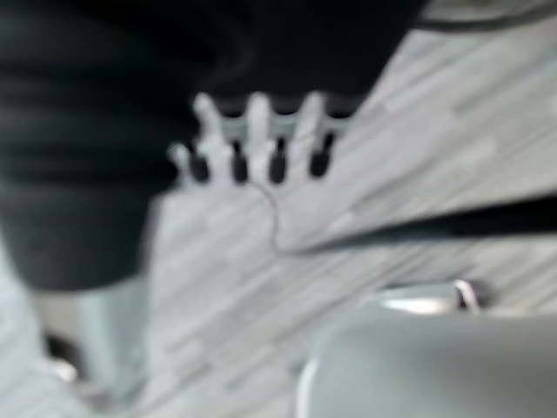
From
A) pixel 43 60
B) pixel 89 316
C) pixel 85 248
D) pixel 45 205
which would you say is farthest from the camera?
pixel 89 316

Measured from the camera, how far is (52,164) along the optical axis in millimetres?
70

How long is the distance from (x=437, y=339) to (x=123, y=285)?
0.246 metres

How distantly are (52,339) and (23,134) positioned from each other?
0.568ft

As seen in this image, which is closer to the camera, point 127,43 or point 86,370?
point 127,43

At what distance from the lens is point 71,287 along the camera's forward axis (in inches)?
5.33

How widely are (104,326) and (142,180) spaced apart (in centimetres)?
13.2

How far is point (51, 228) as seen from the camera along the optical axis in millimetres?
84

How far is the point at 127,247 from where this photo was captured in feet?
0.386

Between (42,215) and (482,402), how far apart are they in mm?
232

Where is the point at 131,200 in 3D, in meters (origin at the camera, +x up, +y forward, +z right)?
(0.004, 0.086, -0.046)

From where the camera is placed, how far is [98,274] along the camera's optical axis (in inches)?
5.42

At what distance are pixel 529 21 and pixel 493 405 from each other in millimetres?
772

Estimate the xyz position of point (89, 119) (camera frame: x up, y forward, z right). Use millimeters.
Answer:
(22, 61, -43)

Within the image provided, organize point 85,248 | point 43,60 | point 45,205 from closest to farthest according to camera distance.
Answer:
point 43,60 → point 45,205 → point 85,248

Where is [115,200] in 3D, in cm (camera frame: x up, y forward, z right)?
(0.4, 8.4, -5.1)

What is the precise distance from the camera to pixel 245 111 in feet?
0.269

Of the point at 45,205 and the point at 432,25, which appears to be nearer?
the point at 45,205

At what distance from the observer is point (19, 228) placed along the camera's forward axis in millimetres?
81

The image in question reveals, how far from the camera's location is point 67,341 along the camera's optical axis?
0.556 ft

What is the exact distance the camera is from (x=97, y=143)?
0.223ft

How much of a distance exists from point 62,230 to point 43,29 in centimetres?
6.0

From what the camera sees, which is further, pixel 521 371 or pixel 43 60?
pixel 521 371
